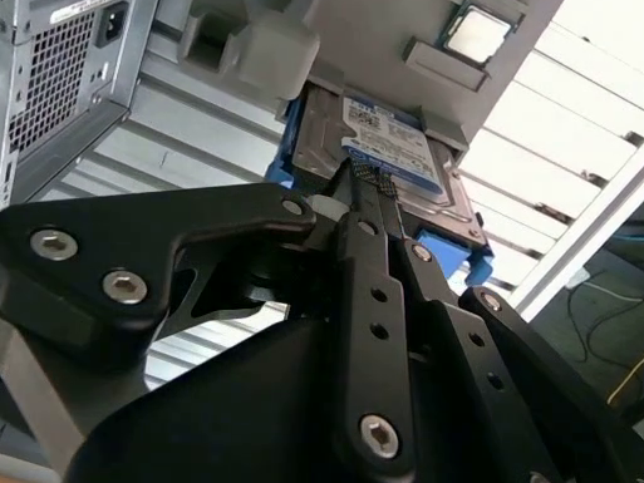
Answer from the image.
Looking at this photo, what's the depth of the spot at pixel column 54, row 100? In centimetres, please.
27.2

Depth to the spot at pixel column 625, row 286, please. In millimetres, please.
1464

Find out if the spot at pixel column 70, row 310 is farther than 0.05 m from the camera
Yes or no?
Yes.

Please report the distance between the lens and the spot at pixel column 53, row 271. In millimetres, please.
69

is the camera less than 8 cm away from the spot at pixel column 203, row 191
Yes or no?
No.

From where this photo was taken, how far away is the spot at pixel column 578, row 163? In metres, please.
0.378

